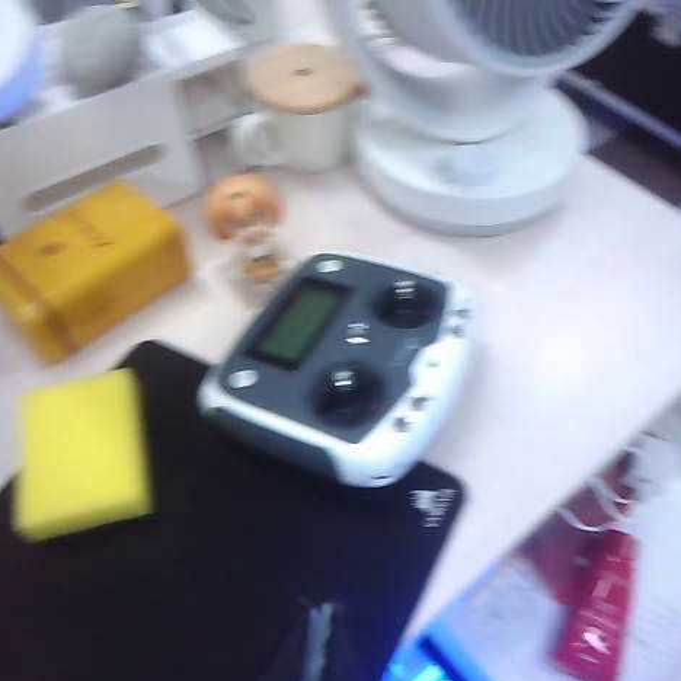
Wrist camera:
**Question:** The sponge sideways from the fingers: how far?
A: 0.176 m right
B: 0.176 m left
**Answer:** B

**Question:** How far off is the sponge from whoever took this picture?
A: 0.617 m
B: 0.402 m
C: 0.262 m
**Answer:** B

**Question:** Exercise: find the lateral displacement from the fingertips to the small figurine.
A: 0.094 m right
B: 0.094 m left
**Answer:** B

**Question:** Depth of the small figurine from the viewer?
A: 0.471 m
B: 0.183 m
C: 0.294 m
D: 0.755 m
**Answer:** A

